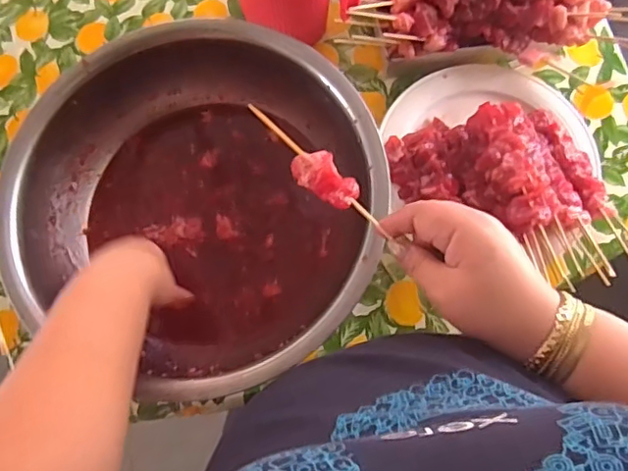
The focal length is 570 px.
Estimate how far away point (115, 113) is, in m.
0.538
